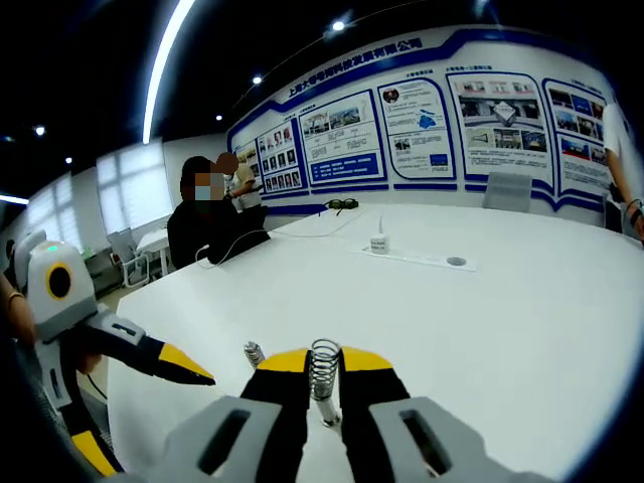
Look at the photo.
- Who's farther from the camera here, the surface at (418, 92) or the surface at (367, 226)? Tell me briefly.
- The surface at (418, 92) is further.
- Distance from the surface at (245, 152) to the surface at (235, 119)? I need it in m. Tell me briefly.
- It comes to 0.86 meters.
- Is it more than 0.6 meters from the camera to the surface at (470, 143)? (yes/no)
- Yes
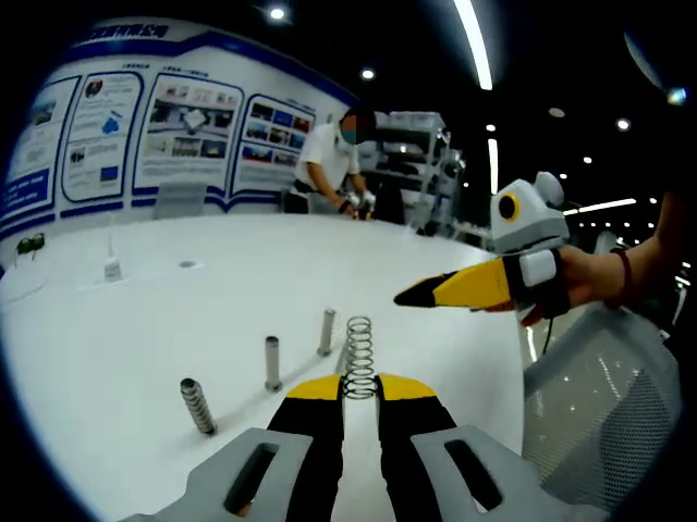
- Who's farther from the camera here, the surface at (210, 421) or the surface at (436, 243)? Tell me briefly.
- The surface at (436, 243) is further.
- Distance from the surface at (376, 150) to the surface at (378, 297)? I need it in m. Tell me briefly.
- It comes to 2.80 meters.
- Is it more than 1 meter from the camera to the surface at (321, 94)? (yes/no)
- Yes
